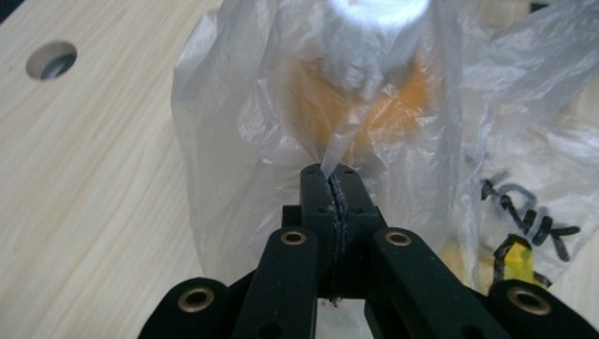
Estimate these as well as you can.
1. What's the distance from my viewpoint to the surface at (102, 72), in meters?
0.290
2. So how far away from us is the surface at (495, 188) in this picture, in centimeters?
21.8
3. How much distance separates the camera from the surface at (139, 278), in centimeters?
21.5
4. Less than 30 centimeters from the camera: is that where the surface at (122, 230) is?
Yes
